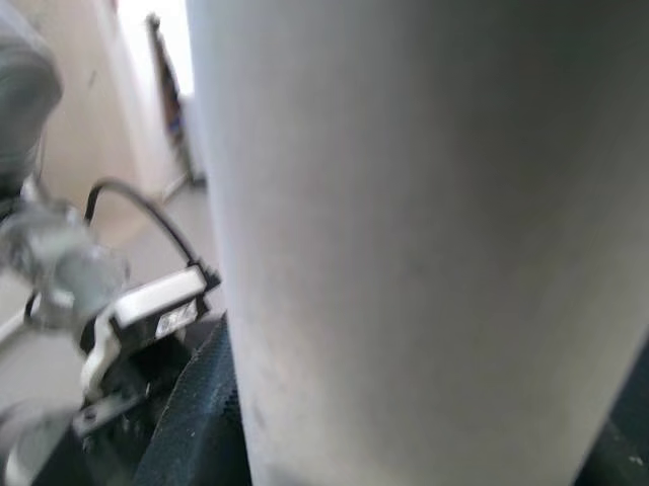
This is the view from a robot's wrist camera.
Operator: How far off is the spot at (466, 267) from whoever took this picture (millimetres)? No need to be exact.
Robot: 47
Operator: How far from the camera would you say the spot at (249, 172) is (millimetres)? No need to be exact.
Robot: 52
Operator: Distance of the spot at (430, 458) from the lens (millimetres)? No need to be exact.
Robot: 62
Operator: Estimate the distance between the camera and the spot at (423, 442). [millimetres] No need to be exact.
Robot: 60
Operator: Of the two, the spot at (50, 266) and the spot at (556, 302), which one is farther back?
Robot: spot at (50, 266)
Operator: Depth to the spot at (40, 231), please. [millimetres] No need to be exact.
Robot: 285
